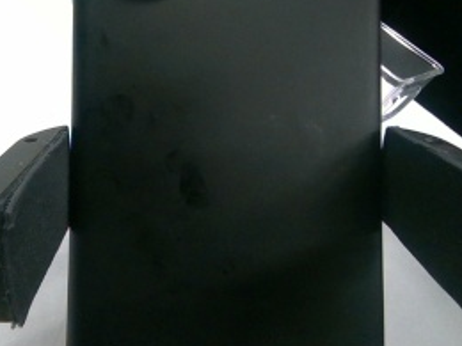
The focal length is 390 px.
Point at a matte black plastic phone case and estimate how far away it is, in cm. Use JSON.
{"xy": [224, 217], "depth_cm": 9.0}
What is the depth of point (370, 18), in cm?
9.6
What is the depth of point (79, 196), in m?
0.09
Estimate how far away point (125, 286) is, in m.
0.09
